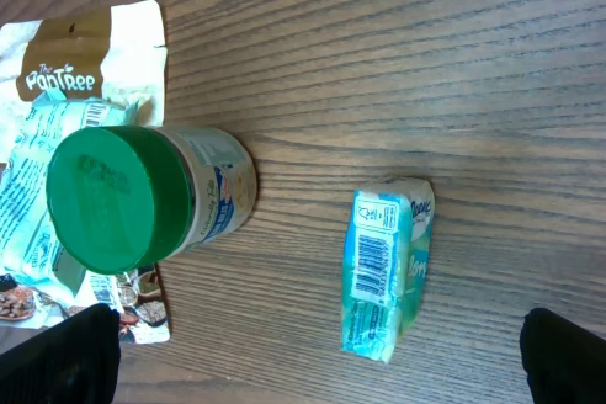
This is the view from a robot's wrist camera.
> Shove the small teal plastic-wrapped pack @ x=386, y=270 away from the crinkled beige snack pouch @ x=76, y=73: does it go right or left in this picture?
right
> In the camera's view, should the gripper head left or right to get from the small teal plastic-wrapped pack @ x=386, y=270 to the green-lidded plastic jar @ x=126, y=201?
left
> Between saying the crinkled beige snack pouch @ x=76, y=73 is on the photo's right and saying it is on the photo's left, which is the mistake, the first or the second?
the first
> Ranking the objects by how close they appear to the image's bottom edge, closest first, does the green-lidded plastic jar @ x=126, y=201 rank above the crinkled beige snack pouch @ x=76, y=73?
yes
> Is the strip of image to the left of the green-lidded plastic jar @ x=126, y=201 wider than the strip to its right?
no
